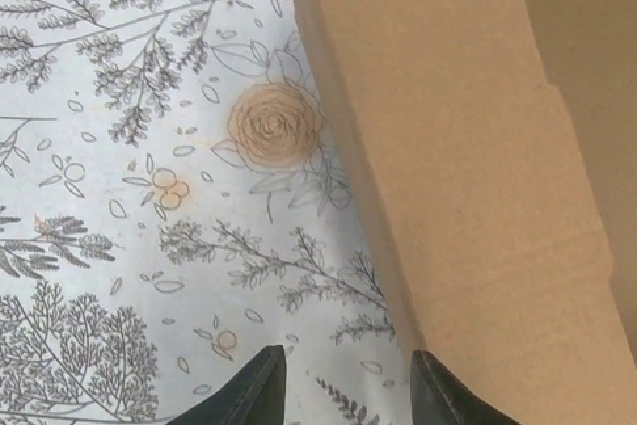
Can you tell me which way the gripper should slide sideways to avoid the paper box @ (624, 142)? left
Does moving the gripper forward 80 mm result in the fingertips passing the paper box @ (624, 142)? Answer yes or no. no
